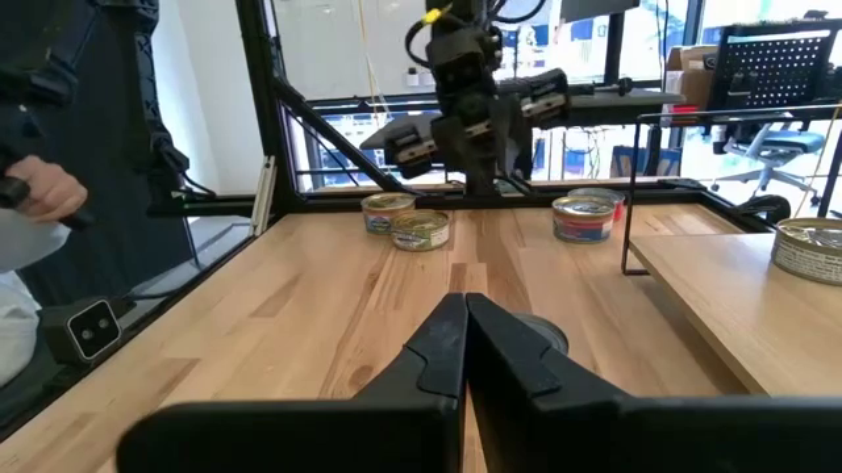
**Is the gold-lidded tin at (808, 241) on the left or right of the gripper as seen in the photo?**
right

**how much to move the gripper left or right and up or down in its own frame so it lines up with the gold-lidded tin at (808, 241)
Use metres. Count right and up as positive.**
0.316, -0.076

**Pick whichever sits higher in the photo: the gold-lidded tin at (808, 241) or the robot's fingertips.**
the gold-lidded tin at (808, 241)

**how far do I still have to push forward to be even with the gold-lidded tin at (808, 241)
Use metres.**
0.247

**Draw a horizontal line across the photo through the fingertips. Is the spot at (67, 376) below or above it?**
below

